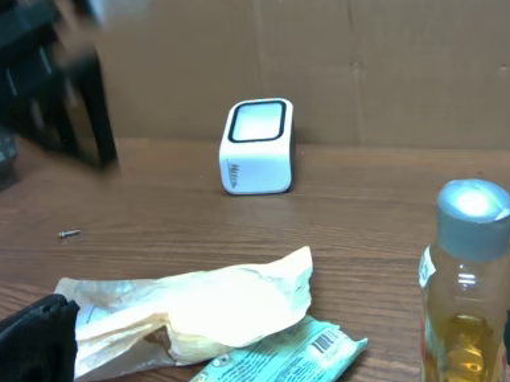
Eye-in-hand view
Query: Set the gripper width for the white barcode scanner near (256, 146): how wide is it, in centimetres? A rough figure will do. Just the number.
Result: 9
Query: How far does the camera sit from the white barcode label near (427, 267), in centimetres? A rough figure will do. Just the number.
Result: 19
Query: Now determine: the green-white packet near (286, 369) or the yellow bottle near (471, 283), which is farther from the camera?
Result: green-white packet
